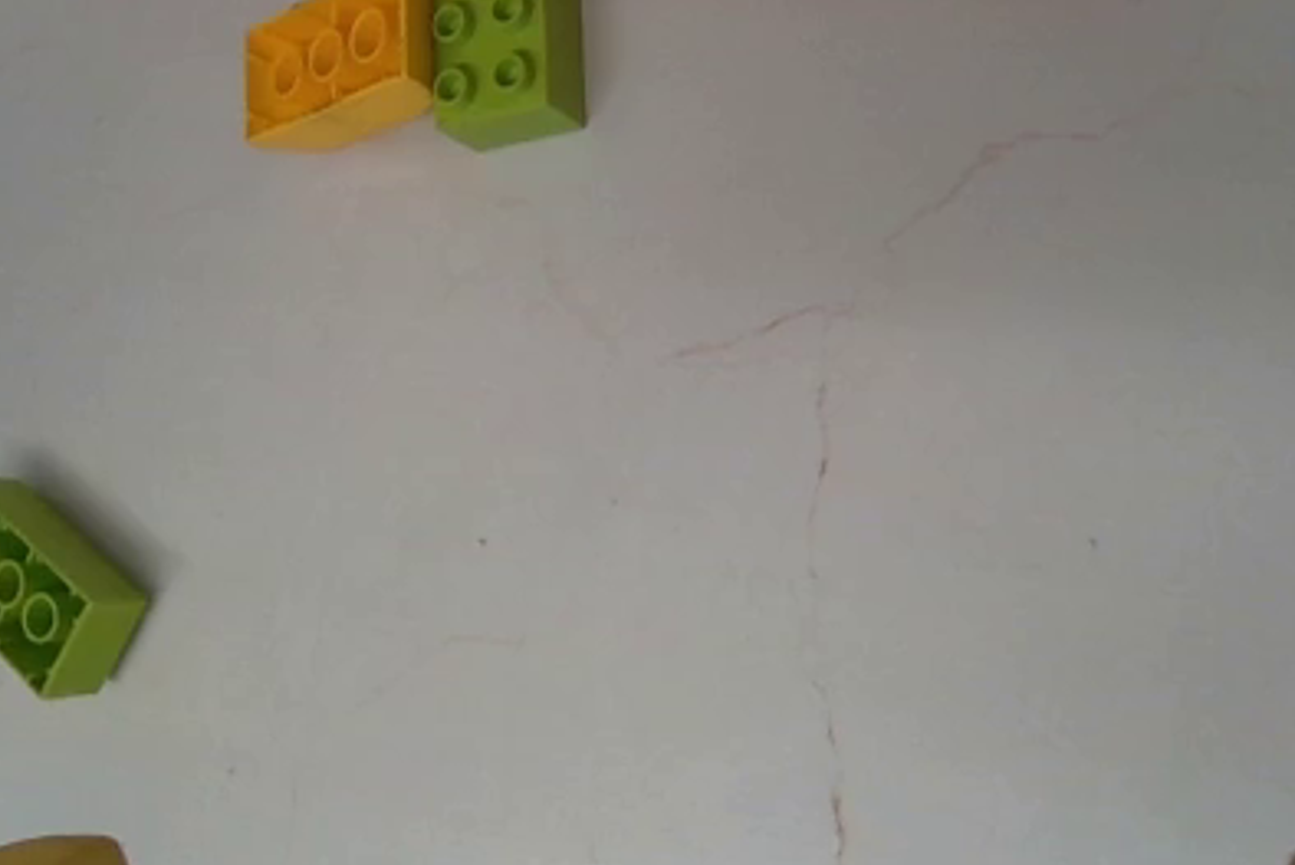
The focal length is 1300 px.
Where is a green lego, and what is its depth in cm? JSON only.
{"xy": [504, 1], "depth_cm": 30.4}
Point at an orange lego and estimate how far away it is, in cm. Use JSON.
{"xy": [340, 57], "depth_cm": 31.7}
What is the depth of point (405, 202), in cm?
33.4
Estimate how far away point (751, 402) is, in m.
0.29
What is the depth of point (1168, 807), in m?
0.25
